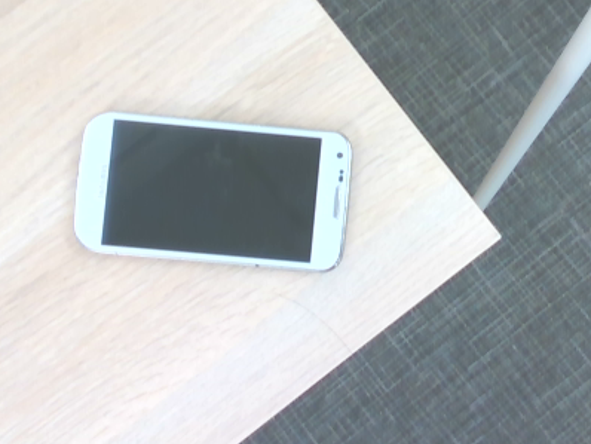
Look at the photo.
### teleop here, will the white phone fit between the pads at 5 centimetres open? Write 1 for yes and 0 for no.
0

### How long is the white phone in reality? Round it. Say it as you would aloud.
Thirteen centimetres.

